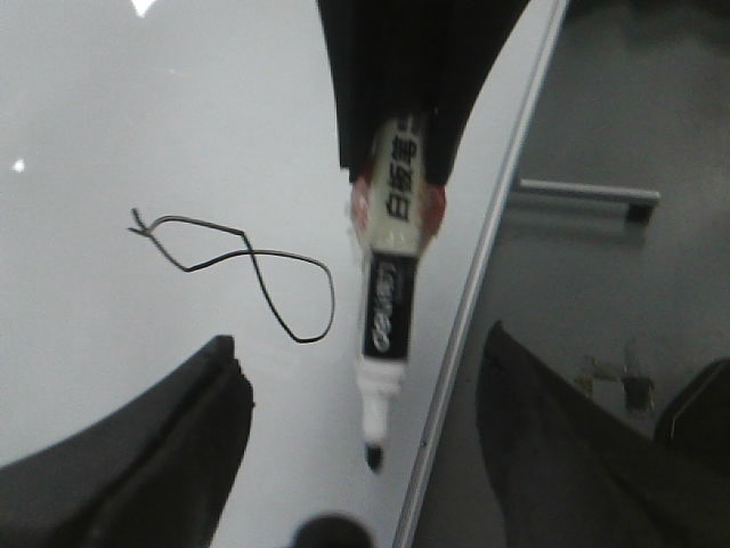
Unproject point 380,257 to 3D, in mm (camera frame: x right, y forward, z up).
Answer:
(4, 148, -2)

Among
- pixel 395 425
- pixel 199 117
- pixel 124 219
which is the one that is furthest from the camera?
pixel 395 425

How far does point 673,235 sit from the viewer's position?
48.83 inches

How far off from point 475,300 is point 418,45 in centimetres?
39.3

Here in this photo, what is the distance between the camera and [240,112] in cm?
39.8

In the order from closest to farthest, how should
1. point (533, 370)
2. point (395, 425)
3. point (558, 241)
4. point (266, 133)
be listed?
point (533, 370) → point (266, 133) → point (395, 425) → point (558, 241)

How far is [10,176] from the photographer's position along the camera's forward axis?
316 millimetres

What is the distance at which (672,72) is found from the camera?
1.457 m

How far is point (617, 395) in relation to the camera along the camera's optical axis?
111.3 cm

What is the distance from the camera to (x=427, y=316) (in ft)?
1.560

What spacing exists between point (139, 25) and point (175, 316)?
0.621 ft

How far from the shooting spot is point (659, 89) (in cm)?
144.0

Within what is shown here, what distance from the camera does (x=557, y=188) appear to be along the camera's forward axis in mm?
1359

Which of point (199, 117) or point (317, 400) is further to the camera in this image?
point (317, 400)

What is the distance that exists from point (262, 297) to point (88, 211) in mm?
123

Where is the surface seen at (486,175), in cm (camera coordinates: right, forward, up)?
(11.5, 53.5, 7.0)

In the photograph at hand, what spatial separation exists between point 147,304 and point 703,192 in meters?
1.290

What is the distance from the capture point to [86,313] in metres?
0.331

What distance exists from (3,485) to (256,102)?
367mm

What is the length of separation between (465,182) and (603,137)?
1.065 metres

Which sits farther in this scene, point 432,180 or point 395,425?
point 395,425

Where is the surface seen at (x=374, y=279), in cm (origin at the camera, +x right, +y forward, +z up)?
(0.2, 14.8, -0.8)
